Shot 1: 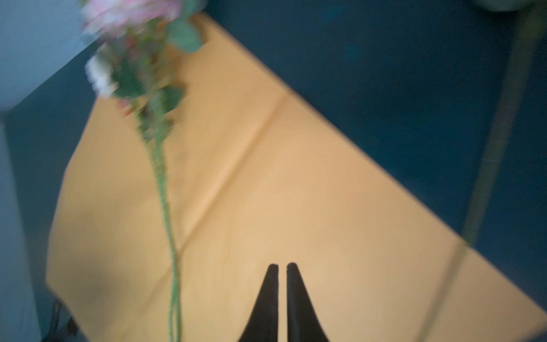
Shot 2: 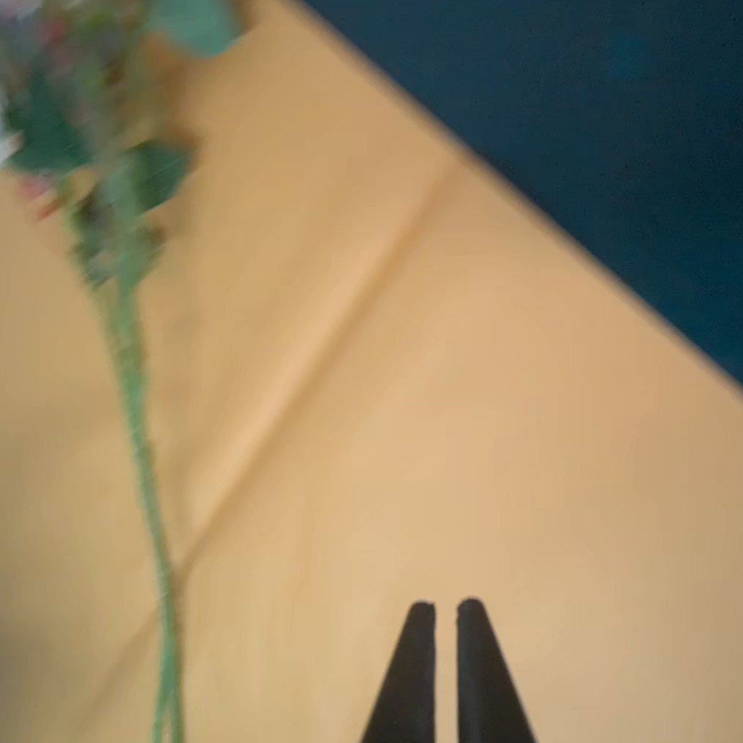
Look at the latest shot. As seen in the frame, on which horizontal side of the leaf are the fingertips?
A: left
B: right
B

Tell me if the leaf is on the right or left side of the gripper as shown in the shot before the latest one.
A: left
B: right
A

